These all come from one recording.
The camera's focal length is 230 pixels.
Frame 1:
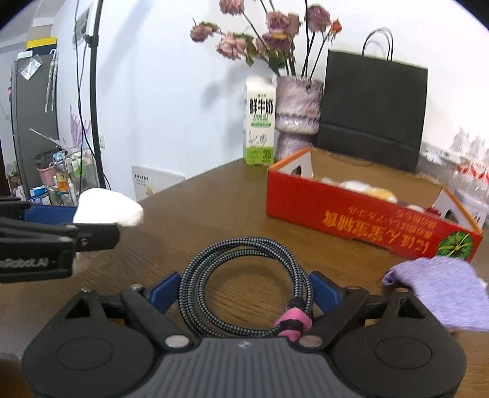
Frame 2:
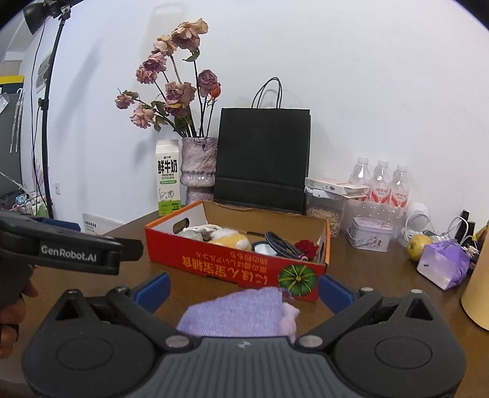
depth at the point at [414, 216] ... 513 mm.
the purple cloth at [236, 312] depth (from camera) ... 228 mm.
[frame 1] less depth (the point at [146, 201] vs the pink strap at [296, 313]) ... The pink strap at [296, 313].
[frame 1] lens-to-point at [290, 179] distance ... 295 mm.
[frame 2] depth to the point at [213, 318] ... 217 mm.
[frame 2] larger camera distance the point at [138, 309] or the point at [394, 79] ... The point at [394, 79].
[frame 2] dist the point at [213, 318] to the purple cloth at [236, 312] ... 25 mm.
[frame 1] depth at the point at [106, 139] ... 1204 mm.
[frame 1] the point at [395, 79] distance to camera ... 356 mm.
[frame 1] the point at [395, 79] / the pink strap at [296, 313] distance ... 545 mm.
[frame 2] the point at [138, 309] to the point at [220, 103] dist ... 754 mm.
